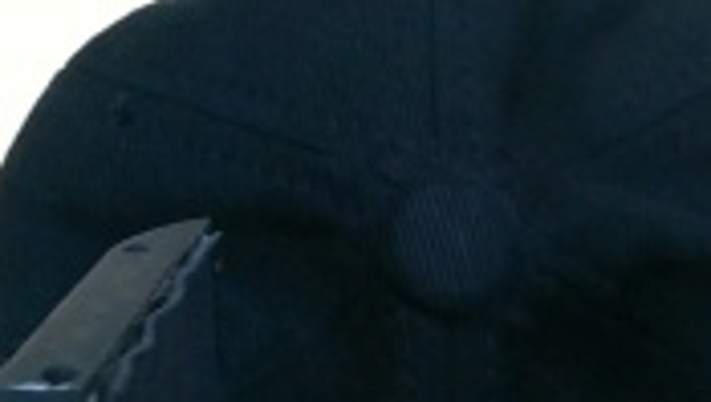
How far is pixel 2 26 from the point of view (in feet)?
0.775

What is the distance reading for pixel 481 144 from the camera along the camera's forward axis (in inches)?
4.48

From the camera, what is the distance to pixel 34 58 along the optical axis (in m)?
0.234

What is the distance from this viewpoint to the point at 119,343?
0.076 meters

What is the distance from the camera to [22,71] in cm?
23.3

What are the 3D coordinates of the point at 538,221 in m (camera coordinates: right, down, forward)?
(0.023, 0.003, 0.110)

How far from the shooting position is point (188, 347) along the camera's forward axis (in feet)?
0.299

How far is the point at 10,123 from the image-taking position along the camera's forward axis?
0.230m

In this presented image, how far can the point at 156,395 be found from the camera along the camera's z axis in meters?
0.080

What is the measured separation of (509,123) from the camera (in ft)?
0.385
